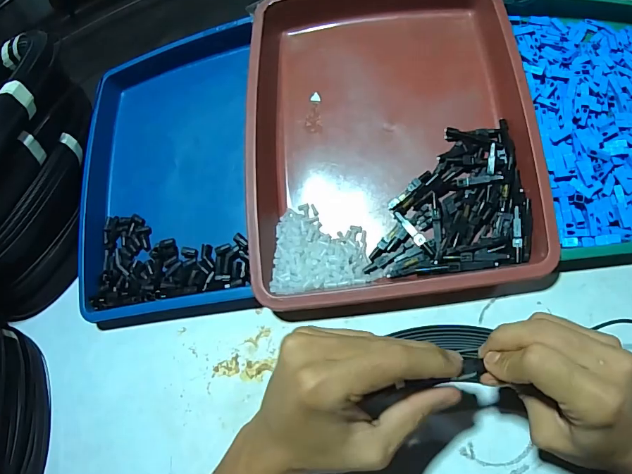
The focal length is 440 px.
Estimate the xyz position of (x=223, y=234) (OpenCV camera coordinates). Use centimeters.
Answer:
(-9.6, -0.5, 44.2)

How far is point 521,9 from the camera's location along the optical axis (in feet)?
1.40

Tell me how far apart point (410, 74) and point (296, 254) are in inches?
8.89

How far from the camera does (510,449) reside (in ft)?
0.92

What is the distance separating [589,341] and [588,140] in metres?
0.27

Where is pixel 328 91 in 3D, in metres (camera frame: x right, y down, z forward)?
(0.007, -0.157, 0.454)

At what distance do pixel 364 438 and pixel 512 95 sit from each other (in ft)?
1.10

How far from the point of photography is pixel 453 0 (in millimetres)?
432

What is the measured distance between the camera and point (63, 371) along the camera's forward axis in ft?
1.44

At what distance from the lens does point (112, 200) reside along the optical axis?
19.54 inches

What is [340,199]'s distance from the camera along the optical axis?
42.4 cm

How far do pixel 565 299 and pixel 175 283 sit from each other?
378 mm

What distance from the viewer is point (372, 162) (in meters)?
0.42

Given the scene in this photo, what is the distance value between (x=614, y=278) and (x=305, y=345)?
30.9cm

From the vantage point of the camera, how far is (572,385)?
0.547ft

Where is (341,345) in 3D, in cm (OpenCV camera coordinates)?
(1.2, 5.5, 21.7)

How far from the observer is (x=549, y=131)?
37.5cm

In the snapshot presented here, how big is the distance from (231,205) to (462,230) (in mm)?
234
